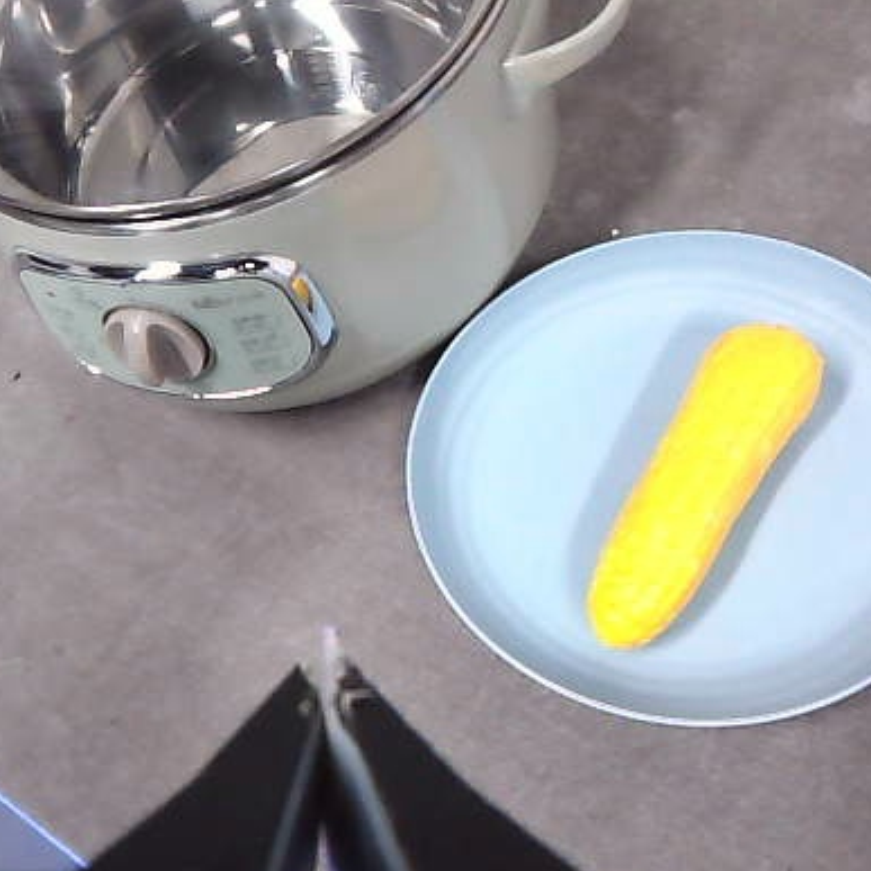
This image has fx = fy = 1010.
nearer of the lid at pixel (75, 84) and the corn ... corn
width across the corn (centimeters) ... 3
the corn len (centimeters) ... 13
